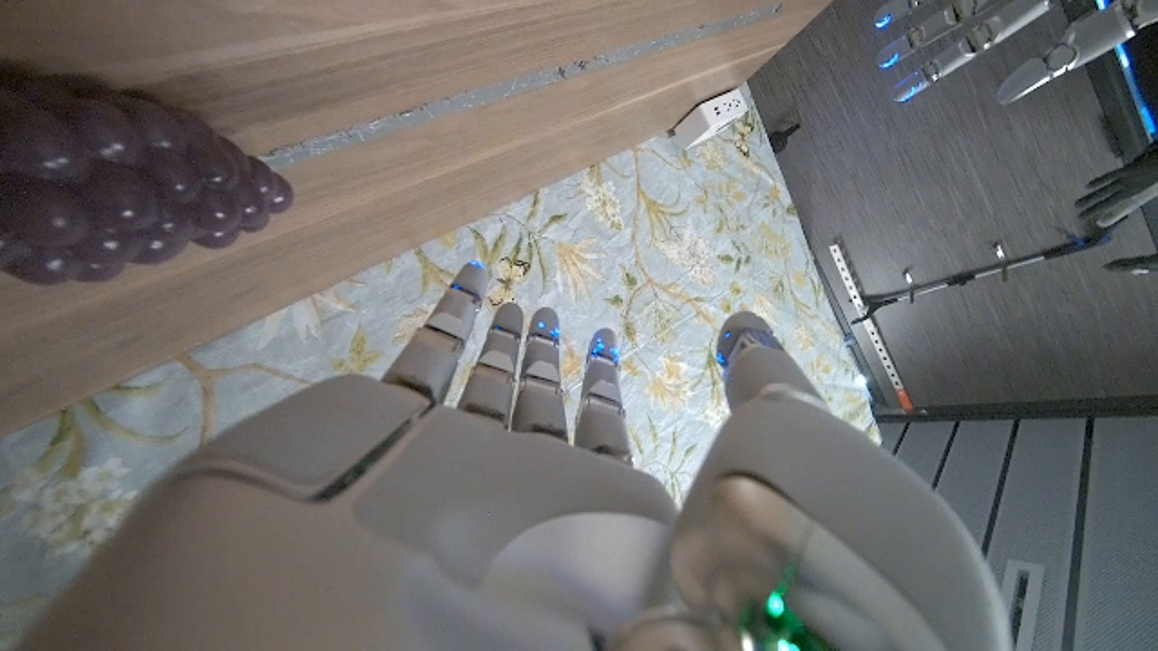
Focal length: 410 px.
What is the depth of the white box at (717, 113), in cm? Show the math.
Actual size ≈ 15.6 cm
Edge pixels: (671, 138), (744, 99)
Size in pixels = √((744 − 671)² + (138 − 99)²) = 83 px
Distance = focal length × actual size ÷ size in pixels = 410 × 15.6 ÷ 83 = 77.1 cm
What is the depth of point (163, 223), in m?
0.150
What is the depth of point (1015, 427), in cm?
175.6
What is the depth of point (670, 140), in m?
0.780
